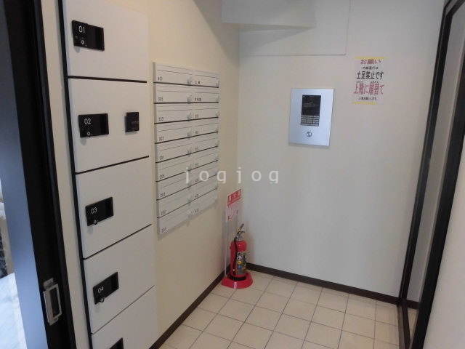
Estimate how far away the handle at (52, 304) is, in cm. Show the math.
Edges: (49, 279), (55, 323)
Actual span ≈ 17.1 cm
Span in the image = √((55 − 49)² + (323 − 279)²) = 44 px
Focal length ≈ 320 px
Depth = focal length × actual span / span in the image = 320 × 17.1 / 44 = 124.4 cm
